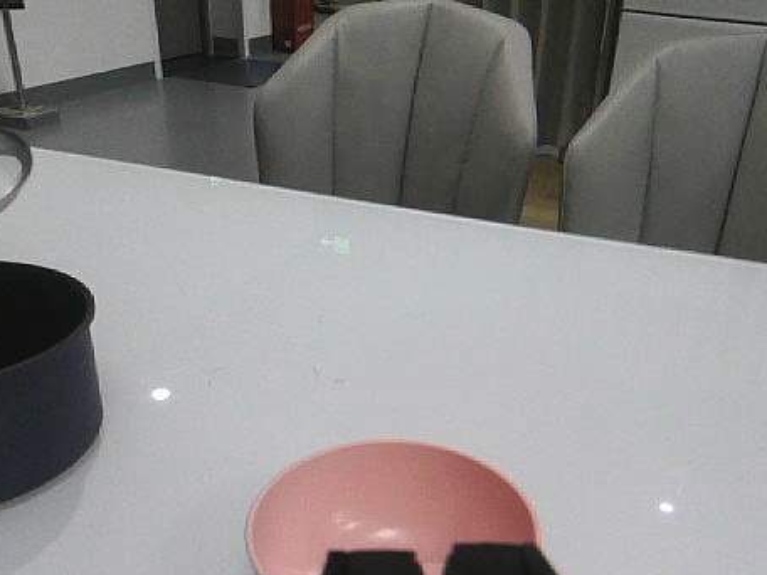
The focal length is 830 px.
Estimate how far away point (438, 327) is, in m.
0.69
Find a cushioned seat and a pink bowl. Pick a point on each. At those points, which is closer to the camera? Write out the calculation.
Cushioned seat: at (402, 105), depth ≈ 140.2 cm
Pink bowl: at (379, 495), depth ≈ 43.7 cm
Compare the depths: 43.7 < 140.2
Answer: pink bowl
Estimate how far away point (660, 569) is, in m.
0.45
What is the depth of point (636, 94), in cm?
121.4
